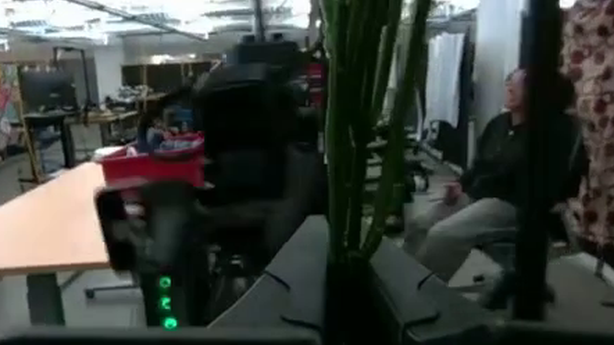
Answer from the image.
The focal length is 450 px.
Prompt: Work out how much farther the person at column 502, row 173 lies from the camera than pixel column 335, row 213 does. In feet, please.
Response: ~7.2 ft

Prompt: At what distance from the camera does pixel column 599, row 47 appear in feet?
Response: ~9.8 ft

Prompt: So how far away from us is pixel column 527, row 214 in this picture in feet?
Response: ~2.1 ft

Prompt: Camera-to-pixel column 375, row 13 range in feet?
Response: ~0.3 ft

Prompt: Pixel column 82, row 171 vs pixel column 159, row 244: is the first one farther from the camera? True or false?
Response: true

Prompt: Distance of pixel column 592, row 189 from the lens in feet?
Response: ~10.0 ft

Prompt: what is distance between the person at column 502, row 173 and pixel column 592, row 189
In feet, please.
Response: ~4.0 ft

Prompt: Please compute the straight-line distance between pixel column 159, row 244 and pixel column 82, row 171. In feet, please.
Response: ~9.2 ft

